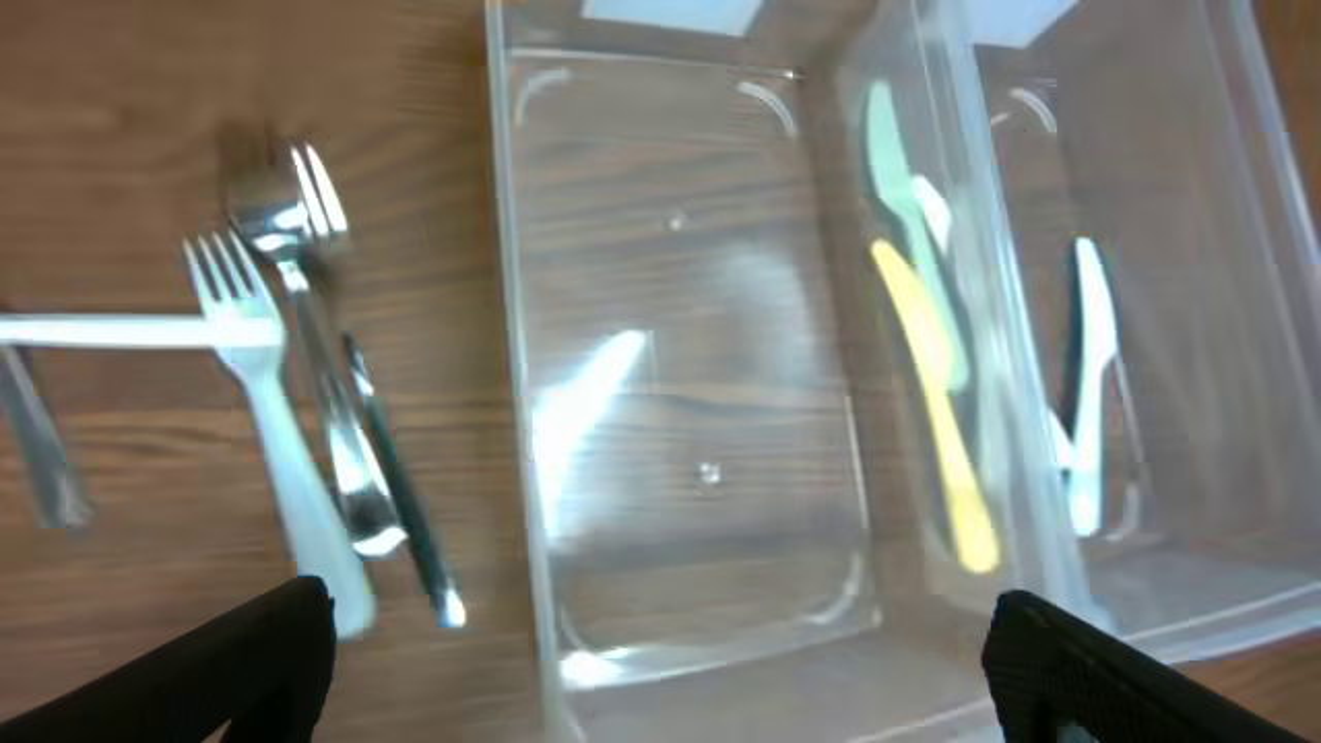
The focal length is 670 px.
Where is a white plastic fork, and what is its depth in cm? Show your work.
Location: (236, 300)
Opposite edges: (215, 234), (348, 635)
Size in the image = √((348 - 215)² + (635 - 234)²) = 422 px
Physical size ≈ 16.6 cm
Distance = focal length · physical size / size in the image = 670 · 16.6 / 422 = 26.4 cm
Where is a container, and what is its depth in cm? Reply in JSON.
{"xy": [810, 176], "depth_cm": 35.6}
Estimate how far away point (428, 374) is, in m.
0.281
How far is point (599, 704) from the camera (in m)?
0.277
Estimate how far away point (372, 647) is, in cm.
25.7
